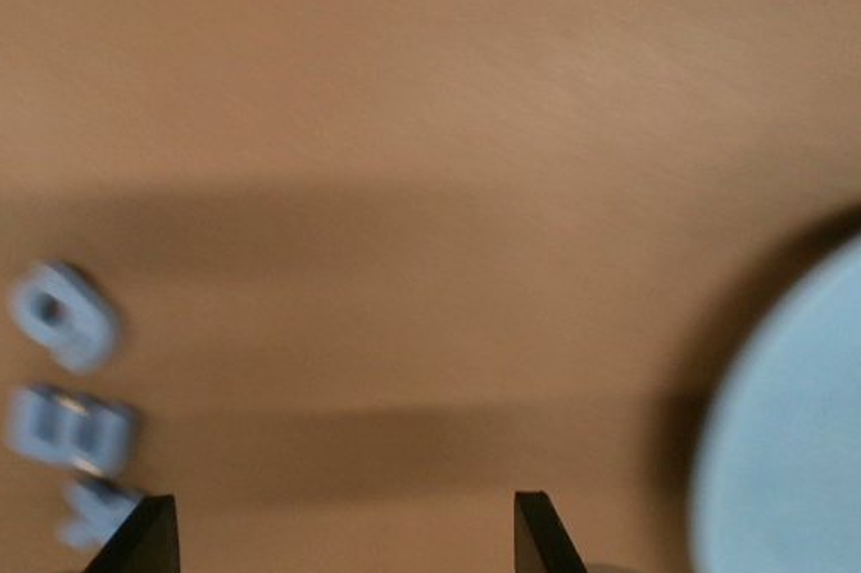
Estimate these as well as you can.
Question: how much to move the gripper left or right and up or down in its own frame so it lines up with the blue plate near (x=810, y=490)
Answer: It's 15.4 cm right and 2.0 cm down.

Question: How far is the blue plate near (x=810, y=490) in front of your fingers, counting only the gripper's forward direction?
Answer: Approximately 5.3 cm.

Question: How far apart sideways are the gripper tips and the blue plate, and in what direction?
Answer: Probably 15.4 cm right.

